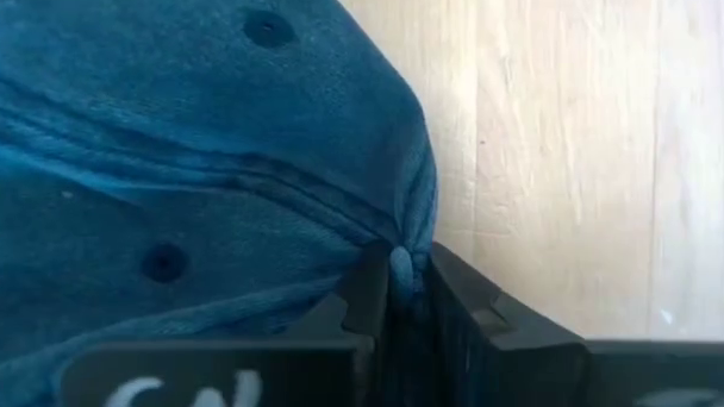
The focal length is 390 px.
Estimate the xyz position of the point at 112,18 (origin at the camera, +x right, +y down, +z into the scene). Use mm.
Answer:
(-69, -52, 107)

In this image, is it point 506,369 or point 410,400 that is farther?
point 410,400

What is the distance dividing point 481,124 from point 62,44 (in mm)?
118

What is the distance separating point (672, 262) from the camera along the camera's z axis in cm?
9.9

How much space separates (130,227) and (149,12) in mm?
61

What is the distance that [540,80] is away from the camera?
0.10m

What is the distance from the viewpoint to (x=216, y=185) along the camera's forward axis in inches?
4.33

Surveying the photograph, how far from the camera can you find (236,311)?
0.351 feet

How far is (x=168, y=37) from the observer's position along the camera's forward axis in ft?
0.35

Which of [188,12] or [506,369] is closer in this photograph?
[506,369]

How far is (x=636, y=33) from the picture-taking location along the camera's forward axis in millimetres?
98

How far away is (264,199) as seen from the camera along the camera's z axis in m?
0.11

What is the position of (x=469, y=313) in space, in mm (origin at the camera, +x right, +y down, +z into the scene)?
(19, 20, 69)

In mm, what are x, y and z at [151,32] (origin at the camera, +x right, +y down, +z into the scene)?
(-59, -48, 107)

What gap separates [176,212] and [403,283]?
6.7 cm

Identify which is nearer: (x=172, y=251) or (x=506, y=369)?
(x=506, y=369)

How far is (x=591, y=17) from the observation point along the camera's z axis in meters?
0.10

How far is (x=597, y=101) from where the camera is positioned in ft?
0.33

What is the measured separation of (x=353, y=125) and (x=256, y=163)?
0.03m

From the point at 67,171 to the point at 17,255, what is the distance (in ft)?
0.09

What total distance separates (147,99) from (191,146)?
0.70 inches
